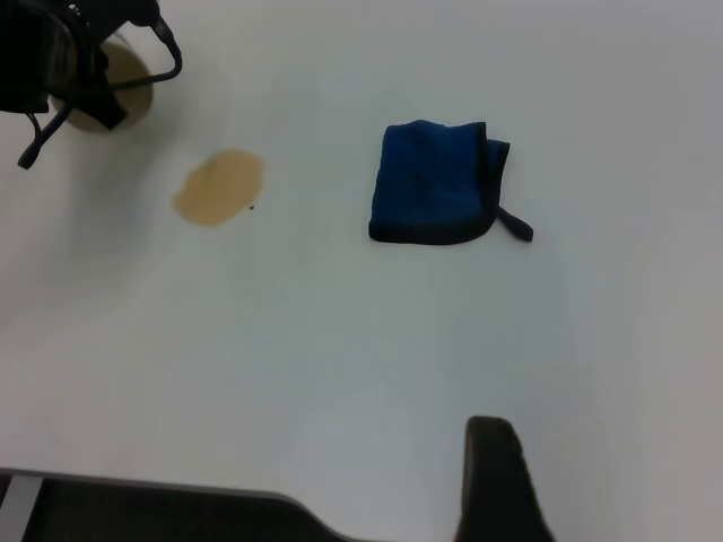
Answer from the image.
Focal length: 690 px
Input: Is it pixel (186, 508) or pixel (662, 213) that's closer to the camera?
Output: pixel (186, 508)
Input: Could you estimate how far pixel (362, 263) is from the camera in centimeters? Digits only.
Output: 56.7
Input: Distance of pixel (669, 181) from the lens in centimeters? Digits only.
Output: 59.2
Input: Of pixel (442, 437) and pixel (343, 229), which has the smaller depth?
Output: pixel (442, 437)
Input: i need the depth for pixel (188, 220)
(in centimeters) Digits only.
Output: 60.4
